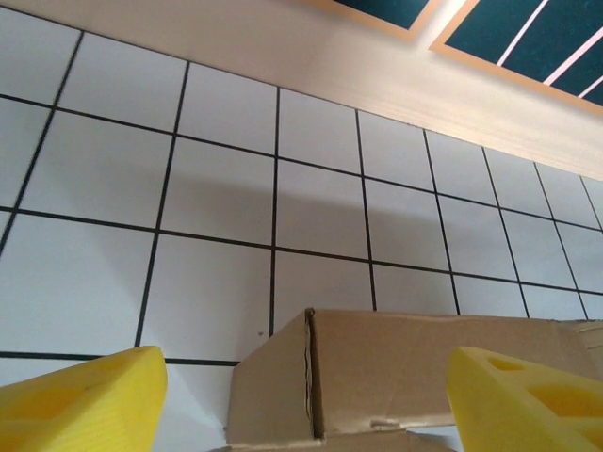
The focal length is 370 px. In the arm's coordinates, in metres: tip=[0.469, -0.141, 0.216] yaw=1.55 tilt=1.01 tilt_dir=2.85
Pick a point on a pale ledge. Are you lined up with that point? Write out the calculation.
Pale ledge: at (377, 75)
Spot straight below the gripper: (190, 404)
Gap right in the picture ≈ 0.146 m
Gap up in the picture ≈ 0.328 m
Picture right, in the arm's axes = (cos(yaw), sin(yaw)) = (cos(1.55), sin(1.55)) = (0.021, 1.000)
Picture up, in the arm's axes = (-sin(yaw), cos(yaw)) = (-1.000, 0.021)
Move = gap right · picture right + gap up · picture up = 0.146 · (0.021, 1.000) + 0.328 · (-1.000, 0.021) = (-0.325, 0.153) m
Goal = tip + move = (0.469, -0.141) + (-0.325, 0.153) = (0.144, 0.012) m
Length of the move = √((-0.325)² + 0.153²) = 0.359 m
Lined up (within 0.02 m)? 0.359 ≥ 0.02, so no
